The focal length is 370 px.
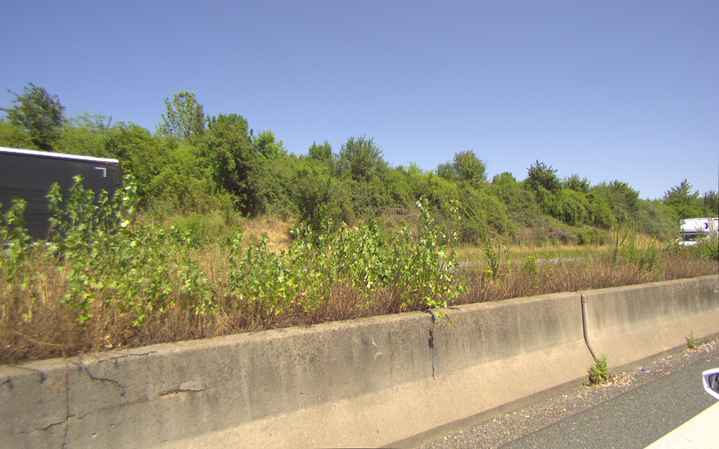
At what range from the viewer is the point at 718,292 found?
242 inches

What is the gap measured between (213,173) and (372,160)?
14.2 meters

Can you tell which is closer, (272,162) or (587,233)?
(272,162)

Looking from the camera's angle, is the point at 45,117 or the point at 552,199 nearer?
the point at 45,117

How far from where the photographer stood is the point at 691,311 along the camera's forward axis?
17.6 ft

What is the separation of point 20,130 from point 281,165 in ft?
53.3

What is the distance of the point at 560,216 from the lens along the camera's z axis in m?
46.2

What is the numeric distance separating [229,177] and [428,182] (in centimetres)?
1927

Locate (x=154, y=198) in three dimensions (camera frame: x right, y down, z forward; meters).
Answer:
(-6.85, -0.89, 12.13)

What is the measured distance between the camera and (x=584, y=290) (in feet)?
13.1

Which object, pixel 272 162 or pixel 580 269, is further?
pixel 272 162

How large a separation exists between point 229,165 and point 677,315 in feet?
83.4

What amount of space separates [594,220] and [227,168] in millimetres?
48268

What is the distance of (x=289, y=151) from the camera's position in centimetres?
3833

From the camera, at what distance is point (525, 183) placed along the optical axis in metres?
46.7

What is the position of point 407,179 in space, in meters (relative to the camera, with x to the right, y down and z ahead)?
(4.57, -4.62, 37.06)

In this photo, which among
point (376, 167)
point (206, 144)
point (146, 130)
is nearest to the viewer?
point (146, 130)

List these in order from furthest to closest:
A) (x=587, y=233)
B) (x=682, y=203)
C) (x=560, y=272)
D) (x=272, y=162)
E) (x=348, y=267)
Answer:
1. (x=682, y=203)
2. (x=587, y=233)
3. (x=272, y=162)
4. (x=560, y=272)
5. (x=348, y=267)

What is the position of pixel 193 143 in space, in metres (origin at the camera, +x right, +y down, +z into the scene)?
(-12.65, -6.05, 27.55)

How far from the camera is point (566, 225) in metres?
45.1

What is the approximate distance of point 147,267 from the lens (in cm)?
246

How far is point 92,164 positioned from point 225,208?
44.2 feet

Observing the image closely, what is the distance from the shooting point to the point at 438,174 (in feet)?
143
